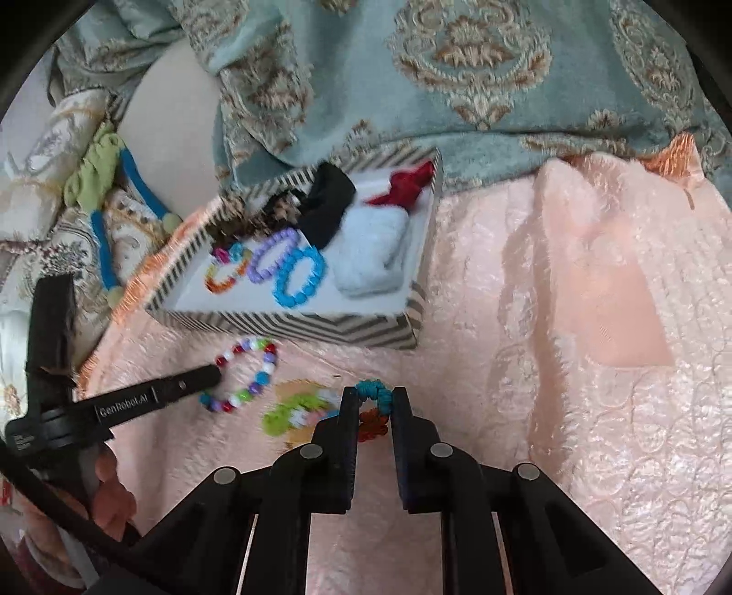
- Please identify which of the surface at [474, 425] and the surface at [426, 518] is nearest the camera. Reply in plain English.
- Looking at the surface at [474, 425] and the surface at [426, 518], the camera sits closer to the surface at [426, 518].
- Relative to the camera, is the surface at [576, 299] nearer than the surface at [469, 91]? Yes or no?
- Yes.
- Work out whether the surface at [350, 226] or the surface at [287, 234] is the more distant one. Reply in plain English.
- Depth comparison of the surface at [350, 226] and the surface at [287, 234]: the farther is the surface at [287, 234].
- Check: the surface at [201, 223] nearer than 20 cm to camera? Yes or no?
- No.
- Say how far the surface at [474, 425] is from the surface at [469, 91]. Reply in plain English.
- The straight-line distance between the surface at [474, 425] and the surface at [469, 91] is 36.5 cm.
